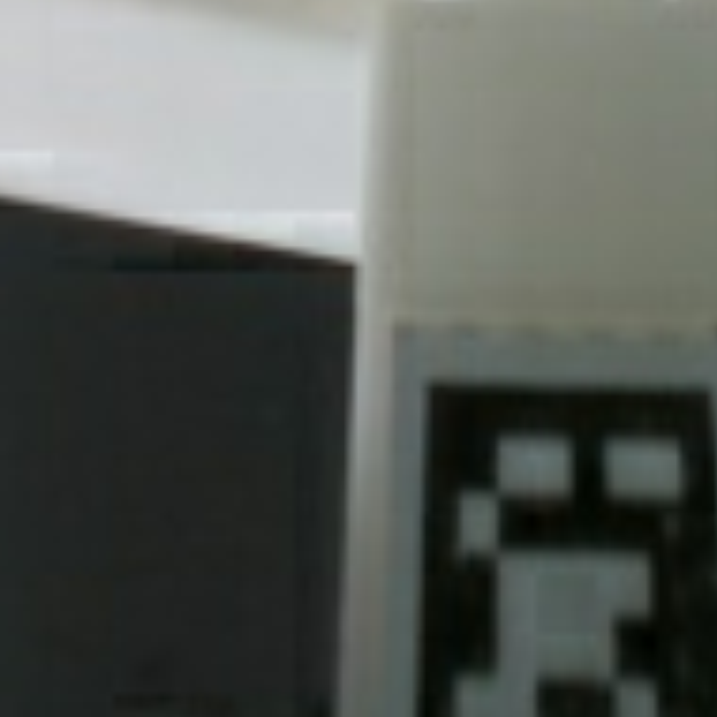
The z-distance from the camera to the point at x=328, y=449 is 21 centimetres.
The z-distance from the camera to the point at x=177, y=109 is 14 centimetres.
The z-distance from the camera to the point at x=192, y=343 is 20 centimetres.
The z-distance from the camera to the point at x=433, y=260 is 8 centimetres.
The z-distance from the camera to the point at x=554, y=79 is 8 centimetres.
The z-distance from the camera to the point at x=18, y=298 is 20 centimetres.
